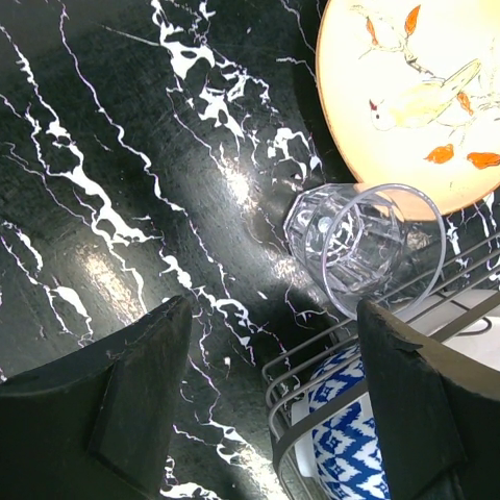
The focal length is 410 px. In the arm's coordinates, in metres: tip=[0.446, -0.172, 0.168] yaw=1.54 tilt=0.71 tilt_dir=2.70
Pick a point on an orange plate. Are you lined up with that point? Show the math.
Orange plate: pixel (435, 85)
Where the gripper would land if lowered vertically: (206, 235)
Gap right in the image ≈ 0.176 m
Gap up in the image ≈ 0.112 m
Image right, in the arm's axes = (cos(yaw), sin(yaw)) = (cos(1.54), sin(1.54)) = (0.031, 1.000)
Image up, in the arm's axes = (-sin(yaw), cos(yaw)) = (-1.000, 0.031)
Move = gap right × image right + gap up × image up = 0.176 × (0.031, 1.000) + 0.112 × (-1.000, 0.031) = (-0.107, 0.179) m
Target = tip + move = (0.446, -0.172) + (-0.107, 0.179) = (0.339, 0.007) m
Length of the move = √((-0.107)² + 0.179²) = 0.209 m
Lined up (within 0.02 m)? 0.209 ≥ 0.02, so no
